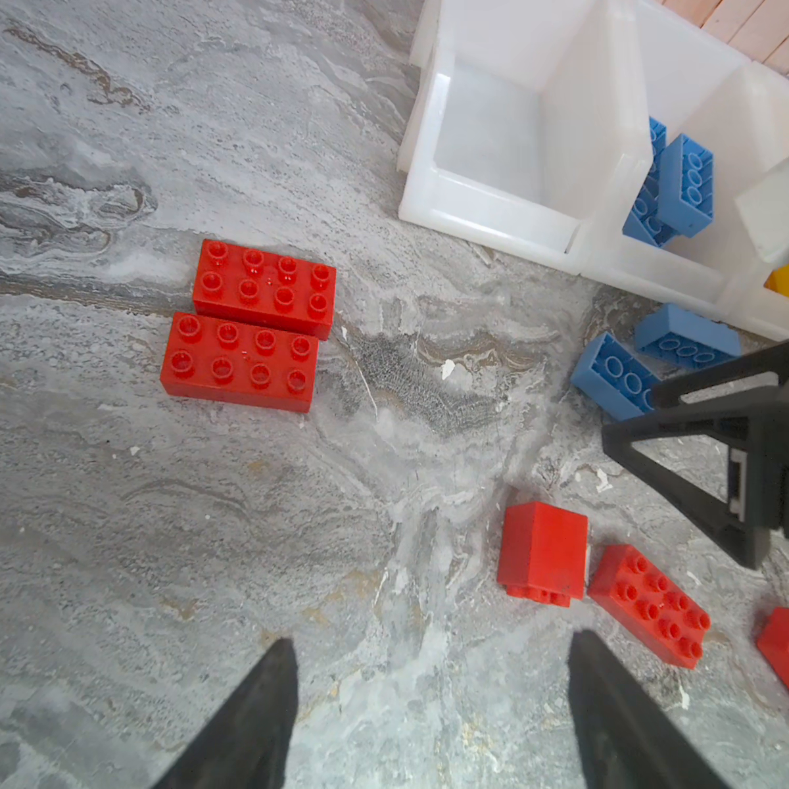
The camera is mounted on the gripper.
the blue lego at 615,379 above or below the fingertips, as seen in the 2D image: above
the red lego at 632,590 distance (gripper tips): 18.8 centimeters
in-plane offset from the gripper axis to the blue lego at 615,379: right by 11.8 centimeters / down by 2.4 centimeters
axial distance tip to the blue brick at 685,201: 26.2 centimeters
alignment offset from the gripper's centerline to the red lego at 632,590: right by 11.0 centimeters / down by 10.3 centimeters
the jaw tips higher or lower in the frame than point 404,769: higher
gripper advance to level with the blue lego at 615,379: 19.5 centimeters
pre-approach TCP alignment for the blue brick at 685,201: right by 17.4 centimeters / up by 7.0 centimeters
